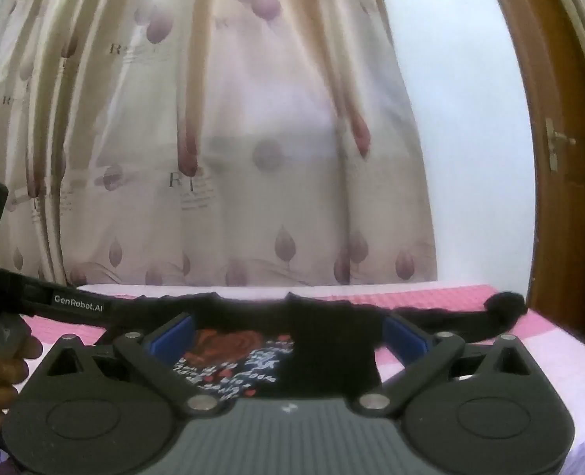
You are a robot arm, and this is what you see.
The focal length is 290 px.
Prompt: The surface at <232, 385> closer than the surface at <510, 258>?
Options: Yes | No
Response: Yes

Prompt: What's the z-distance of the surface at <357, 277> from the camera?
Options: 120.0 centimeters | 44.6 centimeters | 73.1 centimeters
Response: 73.1 centimeters

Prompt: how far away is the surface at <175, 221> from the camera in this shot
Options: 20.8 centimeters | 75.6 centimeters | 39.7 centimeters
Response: 75.6 centimeters

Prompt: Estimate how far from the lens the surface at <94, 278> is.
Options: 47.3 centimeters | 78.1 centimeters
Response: 78.1 centimeters

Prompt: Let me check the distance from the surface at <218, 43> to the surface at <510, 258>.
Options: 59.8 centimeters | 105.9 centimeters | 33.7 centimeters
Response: 105.9 centimeters

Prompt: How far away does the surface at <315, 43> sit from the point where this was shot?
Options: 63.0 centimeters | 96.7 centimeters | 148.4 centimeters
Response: 63.0 centimeters

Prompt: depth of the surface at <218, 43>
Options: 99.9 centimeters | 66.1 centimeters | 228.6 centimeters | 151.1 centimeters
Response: 66.1 centimeters

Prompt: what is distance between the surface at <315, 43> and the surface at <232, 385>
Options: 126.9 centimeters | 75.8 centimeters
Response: 75.8 centimeters

